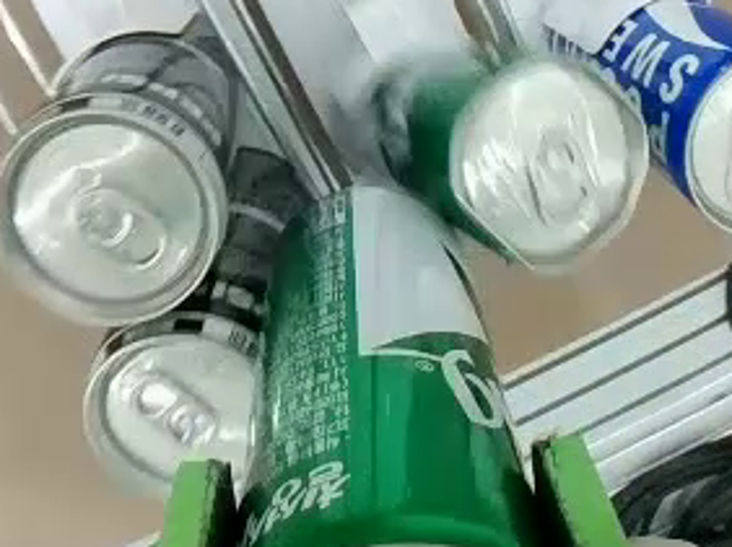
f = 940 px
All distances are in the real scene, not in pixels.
Between the spot at (447, 356) and the spot at (224, 232), how far is it?
Answer:
About 97 mm
Between the spot at (447, 356) and the spot at (310, 172), which is further from where the shot was taken?
Answer:
The spot at (310, 172)
Verify: the spot at (678, 162) has smaller depth from the camera than the spot at (403, 353). Yes or no?
Answer:
No
What depth does the camera see the spot at (224, 232) at?
Answer:
About 237 mm
What is the distance between the camera and the spot at (245, 543)?
Answer:
About 137 mm
Give the 3D distance separating the spot at (437, 9) and the spot at (403, 353).
Answer:
About 208 mm
